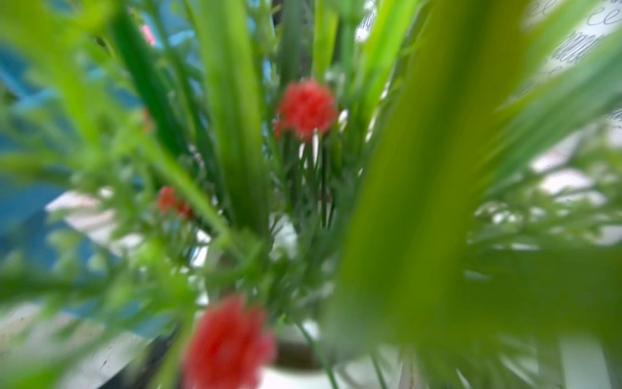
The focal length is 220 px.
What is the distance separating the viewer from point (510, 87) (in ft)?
0.200

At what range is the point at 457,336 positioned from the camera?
0.245 ft

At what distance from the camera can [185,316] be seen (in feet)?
0.280

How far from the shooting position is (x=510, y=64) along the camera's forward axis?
60 mm

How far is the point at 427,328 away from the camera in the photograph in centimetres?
7.7

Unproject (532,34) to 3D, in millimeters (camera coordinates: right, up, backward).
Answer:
(64, 42, -62)

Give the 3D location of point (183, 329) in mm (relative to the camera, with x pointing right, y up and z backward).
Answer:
(-46, -48, -81)

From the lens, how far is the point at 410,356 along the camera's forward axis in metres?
0.085

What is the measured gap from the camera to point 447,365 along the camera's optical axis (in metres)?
0.080

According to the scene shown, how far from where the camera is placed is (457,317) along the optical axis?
0.249 feet

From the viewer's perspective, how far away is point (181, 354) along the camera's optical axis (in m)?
0.075

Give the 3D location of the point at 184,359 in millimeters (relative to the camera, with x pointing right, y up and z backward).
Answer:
(-41, -52, -73)
